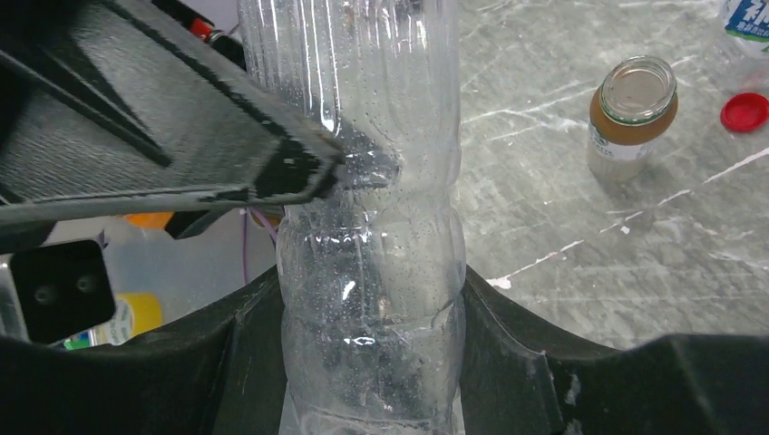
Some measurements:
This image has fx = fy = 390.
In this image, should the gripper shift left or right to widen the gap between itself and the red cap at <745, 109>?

left

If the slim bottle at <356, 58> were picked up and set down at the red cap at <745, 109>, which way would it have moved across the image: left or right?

right

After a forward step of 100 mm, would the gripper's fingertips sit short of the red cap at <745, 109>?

yes

